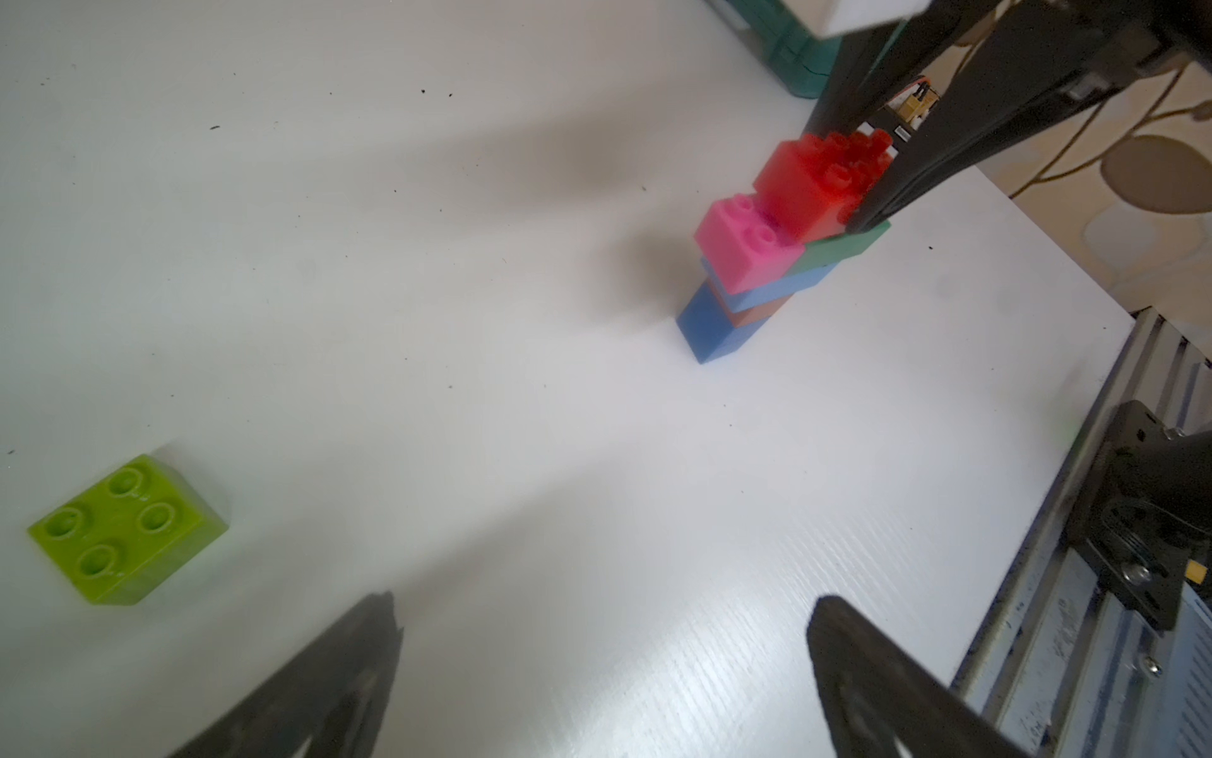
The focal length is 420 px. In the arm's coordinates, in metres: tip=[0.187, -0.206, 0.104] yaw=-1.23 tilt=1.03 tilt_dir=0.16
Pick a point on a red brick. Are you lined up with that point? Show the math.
Red brick: at (812, 184)
Where the gripper would land, going straight down: (538, 627)
Gap right in the picture ≈ 0.075 m
Gap up in the picture ≈ 0.136 m
Picture right, in the arm's axes = (cos(yaw), sin(yaw)) = (cos(-1.23), sin(-1.23)) = (0.334, -0.942)
Picture up, in the arm's axes = (-sin(yaw), cos(yaw)) = (0.942, 0.334)
Move = gap right * picture right + gap up * picture up = 0.075 * (0.334, -0.942) + 0.136 * (0.942, 0.334) = (0.153, -0.025) m
Goal = tip + move = (0.187, -0.206) + (0.153, -0.025) = (0.340, -0.231) m
Distance to move = sqrt(0.153^2 + (-0.025)^2) = 0.155 m
Lined up (within 0.02 m)? 0.155 >= 0.02, so no
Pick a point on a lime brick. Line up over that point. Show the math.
Lime brick: at (127, 529)
Where the gripper would land, going straight down: (538, 627)
Gap right in the picture ≈ -0.137 m
Gap up in the picture ≈ 0.024 m
Picture right, in the arm's axes = (cos(yaw), sin(yaw)) = (cos(-1.23), sin(-1.23)) = (0.334, -0.942)
Picture up, in the arm's axes = (-sin(yaw), cos(yaw)) = (0.942, 0.334)
Move = gap right * picture right + gap up * picture up = -0.137 * (0.334, -0.942) + 0.024 * (0.942, 0.334) = (-0.023, 0.137) m
Goal = tip + move = (0.187, -0.206) + (-0.023, 0.137) = (0.164, -0.069) m
Distance to move = sqrt((-0.023)^2 + 0.137^2) = 0.139 m
Lined up before moving (within 0.02 m)? 0.139 >= 0.02, so no
